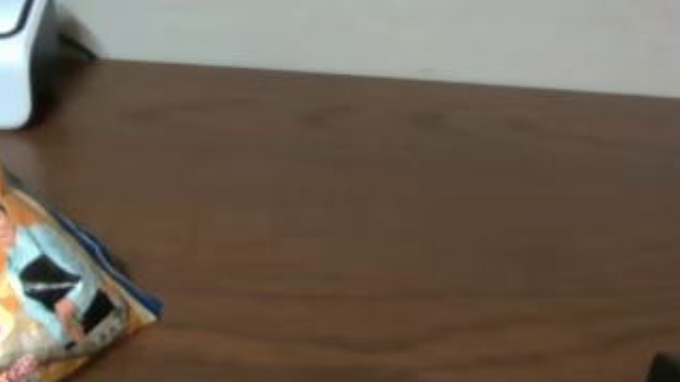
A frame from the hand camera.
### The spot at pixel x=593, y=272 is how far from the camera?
39.4cm

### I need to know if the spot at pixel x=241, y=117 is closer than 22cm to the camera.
no

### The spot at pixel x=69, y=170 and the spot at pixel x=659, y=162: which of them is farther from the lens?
the spot at pixel x=659, y=162

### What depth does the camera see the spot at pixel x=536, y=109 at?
56.8cm

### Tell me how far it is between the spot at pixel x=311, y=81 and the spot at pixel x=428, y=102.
9.8cm

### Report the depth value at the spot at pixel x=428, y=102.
56.3cm

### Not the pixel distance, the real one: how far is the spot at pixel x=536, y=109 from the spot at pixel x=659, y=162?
10.1cm

